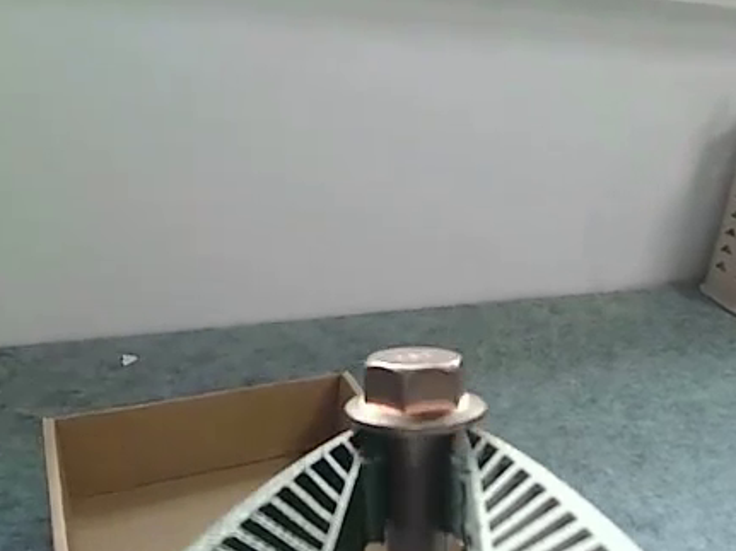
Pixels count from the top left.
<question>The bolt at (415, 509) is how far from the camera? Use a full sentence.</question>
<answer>The depth of the bolt at (415, 509) is 11.7 cm.</answer>
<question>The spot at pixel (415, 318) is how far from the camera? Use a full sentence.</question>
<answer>The depth of the spot at pixel (415, 318) is 60.6 cm.</answer>
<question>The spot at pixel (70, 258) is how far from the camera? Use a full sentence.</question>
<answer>The depth of the spot at pixel (70, 258) is 49.7 cm.</answer>
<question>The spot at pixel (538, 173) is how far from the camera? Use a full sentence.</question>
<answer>The depth of the spot at pixel (538, 173) is 61.2 cm.</answer>
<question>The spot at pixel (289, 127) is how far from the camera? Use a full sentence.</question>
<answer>The depth of the spot at pixel (289, 127) is 51.6 cm.</answer>
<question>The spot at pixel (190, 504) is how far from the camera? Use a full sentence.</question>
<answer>The depth of the spot at pixel (190, 504) is 39.1 cm.</answer>
